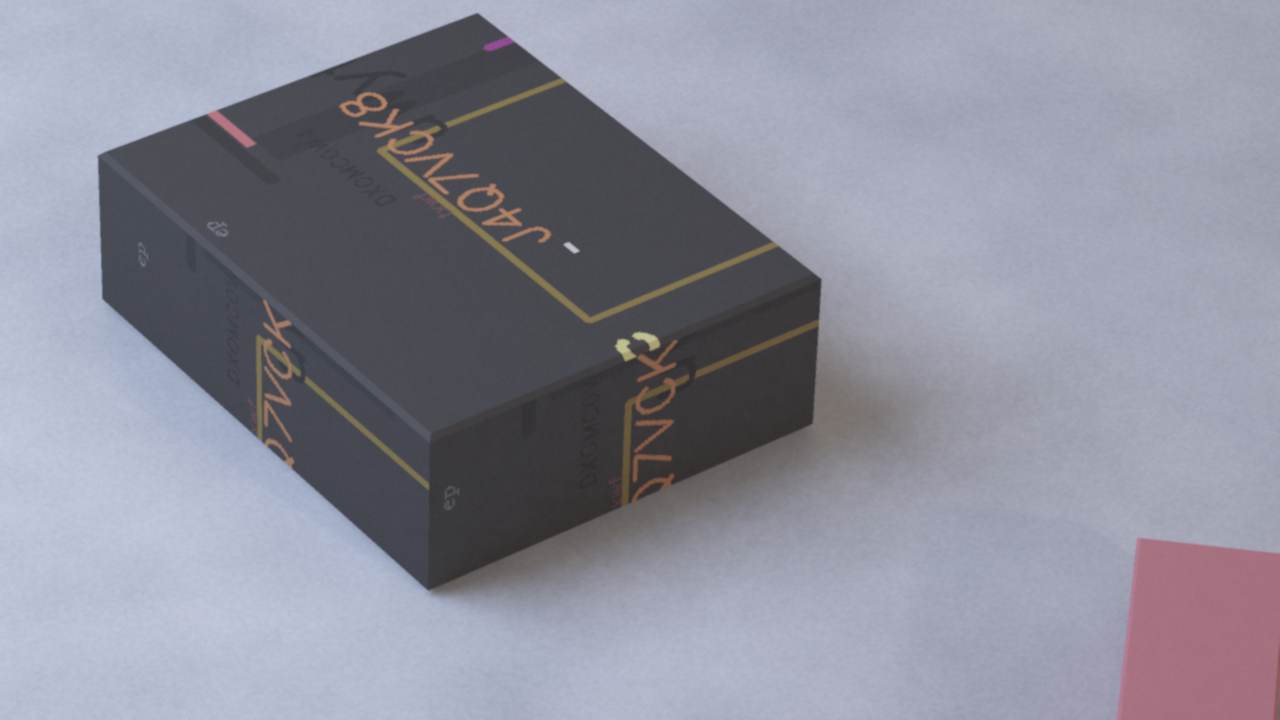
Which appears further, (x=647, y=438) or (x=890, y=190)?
(x=890, y=190)

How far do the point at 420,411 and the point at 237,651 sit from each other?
4.1 centimetres

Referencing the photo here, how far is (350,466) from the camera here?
2.558 feet

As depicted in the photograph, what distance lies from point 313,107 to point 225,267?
4.1cm

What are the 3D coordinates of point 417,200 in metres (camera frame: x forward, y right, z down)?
(0.803, -0.032, -0.023)

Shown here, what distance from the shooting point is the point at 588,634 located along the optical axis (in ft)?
2.52

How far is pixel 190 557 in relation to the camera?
77.9 centimetres

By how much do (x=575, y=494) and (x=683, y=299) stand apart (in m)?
0.03

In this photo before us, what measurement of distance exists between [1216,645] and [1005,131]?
5.83 inches

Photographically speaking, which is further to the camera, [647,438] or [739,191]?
[739,191]

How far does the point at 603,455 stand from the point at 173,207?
73mm

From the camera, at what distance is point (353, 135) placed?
81.6 cm

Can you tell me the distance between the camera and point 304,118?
2.687 ft

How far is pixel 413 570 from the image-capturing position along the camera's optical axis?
0.78m

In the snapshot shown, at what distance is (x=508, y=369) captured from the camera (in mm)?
771

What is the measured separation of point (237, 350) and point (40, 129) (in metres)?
0.08

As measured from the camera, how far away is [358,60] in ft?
2.73

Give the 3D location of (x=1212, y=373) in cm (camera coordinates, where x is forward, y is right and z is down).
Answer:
(82.1, 8.4, 0.2)

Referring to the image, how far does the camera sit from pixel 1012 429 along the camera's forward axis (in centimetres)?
80.9

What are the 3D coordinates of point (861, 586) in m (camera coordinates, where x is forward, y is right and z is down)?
(0.779, 0.031, 0.031)
